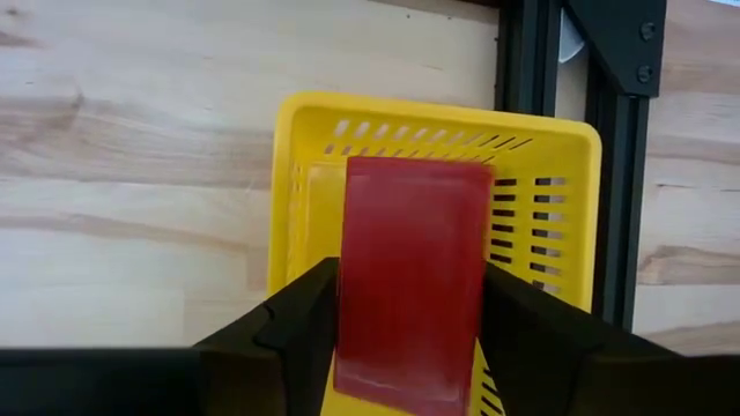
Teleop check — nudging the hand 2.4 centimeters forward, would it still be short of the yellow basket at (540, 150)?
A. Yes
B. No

A

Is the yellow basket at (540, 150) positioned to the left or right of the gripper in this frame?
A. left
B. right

B

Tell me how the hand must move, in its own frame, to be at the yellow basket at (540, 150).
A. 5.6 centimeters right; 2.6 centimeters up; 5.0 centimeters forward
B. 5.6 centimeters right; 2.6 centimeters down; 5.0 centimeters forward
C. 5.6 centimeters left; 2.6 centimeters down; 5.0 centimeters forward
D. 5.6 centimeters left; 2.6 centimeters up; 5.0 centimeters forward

A

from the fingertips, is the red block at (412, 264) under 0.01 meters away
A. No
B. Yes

A

